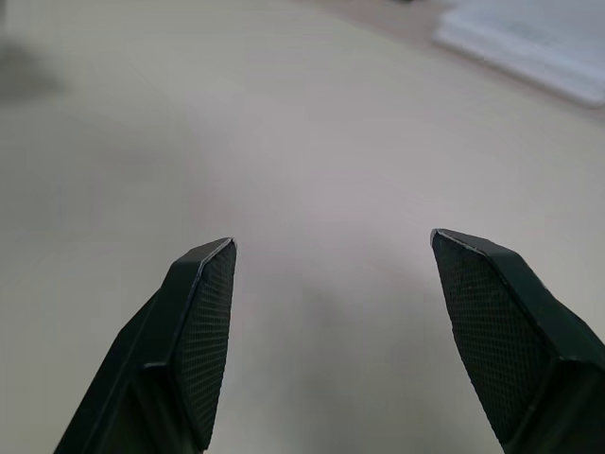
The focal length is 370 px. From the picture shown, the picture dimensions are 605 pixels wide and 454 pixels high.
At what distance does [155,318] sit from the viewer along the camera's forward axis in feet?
0.21

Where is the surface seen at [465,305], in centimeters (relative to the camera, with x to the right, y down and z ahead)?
(3.7, 1.7, 8.1)

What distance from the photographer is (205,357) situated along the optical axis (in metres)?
0.07

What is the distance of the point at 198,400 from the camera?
67mm

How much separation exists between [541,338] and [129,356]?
2.62 inches

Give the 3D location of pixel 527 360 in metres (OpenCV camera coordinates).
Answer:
(0.038, 0.022, 0.062)

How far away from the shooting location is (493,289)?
2.77 inches

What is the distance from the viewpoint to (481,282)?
0.244ft

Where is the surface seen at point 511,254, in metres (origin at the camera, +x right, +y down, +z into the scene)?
(0.043, 0.006, 0.074)

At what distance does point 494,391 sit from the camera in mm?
71

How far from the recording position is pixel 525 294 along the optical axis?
0.214ft

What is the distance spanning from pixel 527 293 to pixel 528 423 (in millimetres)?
22

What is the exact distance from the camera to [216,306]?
80mm

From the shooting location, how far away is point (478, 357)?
2.99 inches

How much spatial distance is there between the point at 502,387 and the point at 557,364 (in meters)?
0.01

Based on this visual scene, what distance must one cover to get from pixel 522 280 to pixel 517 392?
0.02 meters

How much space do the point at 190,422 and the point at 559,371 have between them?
0.197 feet

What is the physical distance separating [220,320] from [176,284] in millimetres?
16
